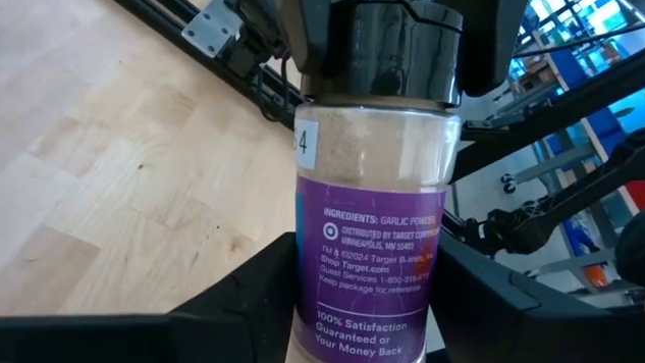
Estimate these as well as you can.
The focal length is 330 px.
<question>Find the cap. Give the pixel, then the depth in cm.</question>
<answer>(376, 48), 7.3 centimeters</answer>
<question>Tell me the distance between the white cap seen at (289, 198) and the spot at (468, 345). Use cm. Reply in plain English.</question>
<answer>I can't answer that: there isn't a white cap in the photo.</answer>
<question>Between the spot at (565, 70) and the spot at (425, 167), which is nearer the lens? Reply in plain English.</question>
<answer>Out of the spot at (425, 167) and the spot at (565, 70), closest to the camera is the spot at (425, 167).</answer>
